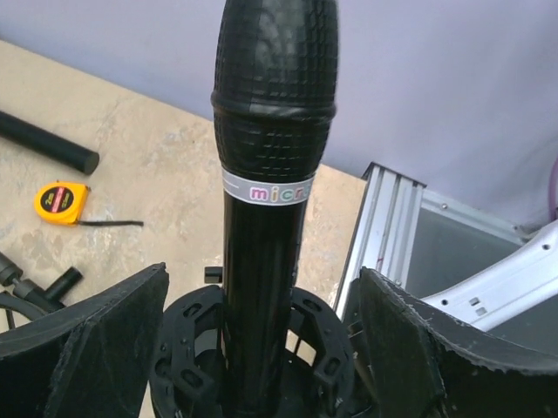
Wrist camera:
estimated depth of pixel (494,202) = 0.60 metres
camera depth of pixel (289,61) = 0.11 metres
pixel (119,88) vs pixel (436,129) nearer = pixel (436,129)
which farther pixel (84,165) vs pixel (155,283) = pixel (84,165)
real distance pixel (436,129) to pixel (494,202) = 0.18 metres
